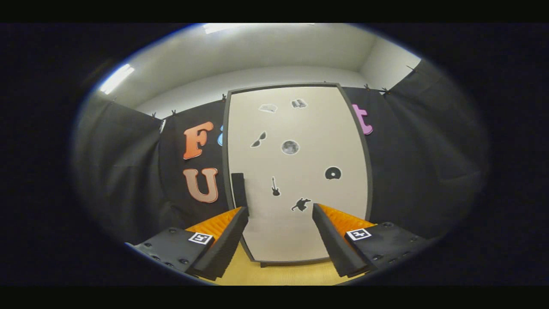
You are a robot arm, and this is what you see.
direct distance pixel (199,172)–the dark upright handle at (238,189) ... 70.1 cm
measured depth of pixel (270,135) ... 38.8 cm
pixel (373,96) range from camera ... 88.5 cm
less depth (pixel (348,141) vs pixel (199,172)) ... pixel (348,141)
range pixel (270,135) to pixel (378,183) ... 85.7 cm
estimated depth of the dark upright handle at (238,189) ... 35.6 cm
